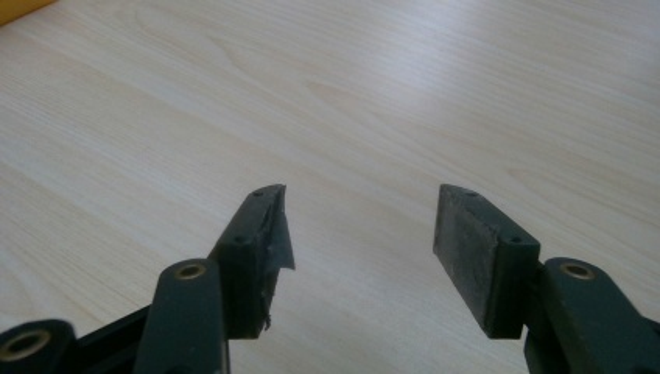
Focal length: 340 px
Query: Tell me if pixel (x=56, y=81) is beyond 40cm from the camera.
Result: No.
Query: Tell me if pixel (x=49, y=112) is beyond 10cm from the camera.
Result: Yes.
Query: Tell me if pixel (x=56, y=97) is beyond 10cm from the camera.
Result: Yes.
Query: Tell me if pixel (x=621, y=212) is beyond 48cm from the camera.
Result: No.
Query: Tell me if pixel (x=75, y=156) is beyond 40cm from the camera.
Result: No.
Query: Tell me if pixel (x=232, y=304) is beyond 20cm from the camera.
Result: No.
